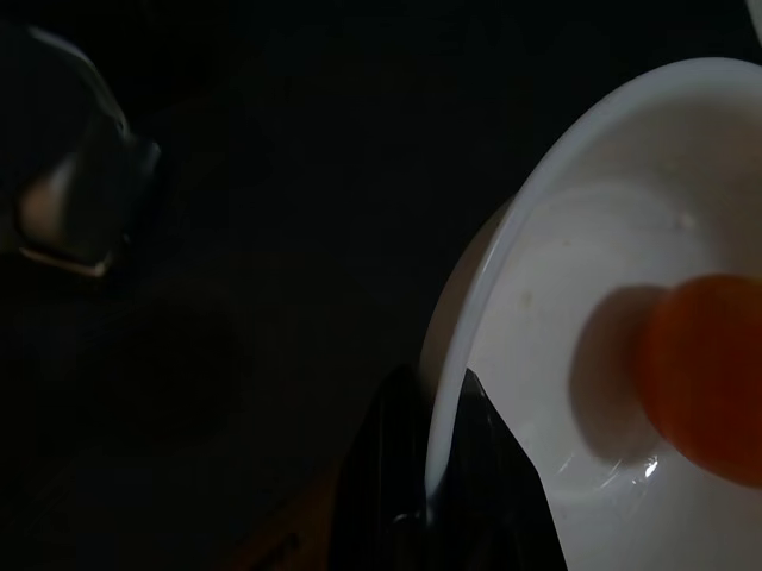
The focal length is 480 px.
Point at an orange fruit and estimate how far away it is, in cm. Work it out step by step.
Pixel: (699, 344)
Endpoints: (698, 278), (698, 464)
Size in pixels = 464 - 278 = 186 px
Real size ~ 5.1 cm
Depth = focal length * real size / size in pixels = 480 * 5.1 / 186 = 13.2 cm
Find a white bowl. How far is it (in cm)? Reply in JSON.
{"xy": [641, 202], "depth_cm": 13.4}
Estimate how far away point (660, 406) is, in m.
0.134
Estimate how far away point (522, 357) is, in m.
0.128
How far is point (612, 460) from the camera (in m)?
0.148
